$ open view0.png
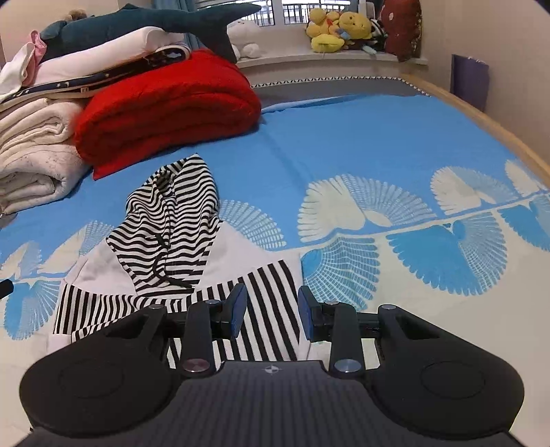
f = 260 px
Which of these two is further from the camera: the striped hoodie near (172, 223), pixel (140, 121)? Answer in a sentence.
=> Comparing the striped hoodie near (172, 223) with pixel (140, 121), the object at greater depth is pixel (140, 121).
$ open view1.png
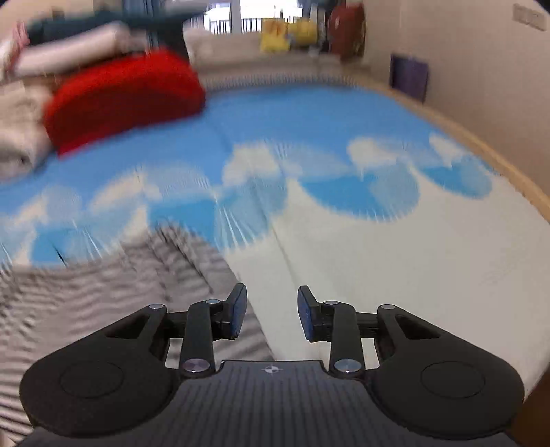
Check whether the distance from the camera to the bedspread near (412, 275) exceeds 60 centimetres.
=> No.
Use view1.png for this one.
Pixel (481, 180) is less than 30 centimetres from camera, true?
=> No.
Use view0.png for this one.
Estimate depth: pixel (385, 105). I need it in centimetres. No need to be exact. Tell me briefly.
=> Pixel (385, 105) lies at roughly 80 centimetres from the camera.
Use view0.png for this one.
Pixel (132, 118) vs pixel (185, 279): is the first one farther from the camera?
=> Yes.
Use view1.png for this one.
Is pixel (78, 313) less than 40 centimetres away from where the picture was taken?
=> Yes.
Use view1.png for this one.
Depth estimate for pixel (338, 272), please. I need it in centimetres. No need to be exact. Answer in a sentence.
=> As far as I can tell, pixel (338, 272) is 33 centimetres from the camera.
